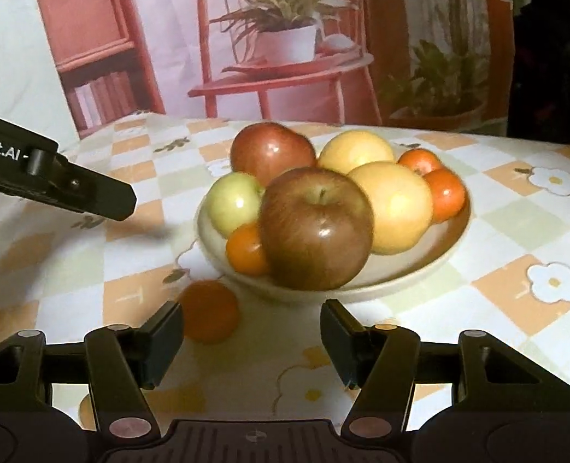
Along the camera's viewing axis, the point at (165,289) is 27 cm out.
The depth of the point at (523,1) is 99 cm.
The range offset of the point at (321,29) beyond the point at (160,253) is 58 cm.
Between the point at (433,83) and the point at (287,370), the one lying at greater depth is the point at (433,83).
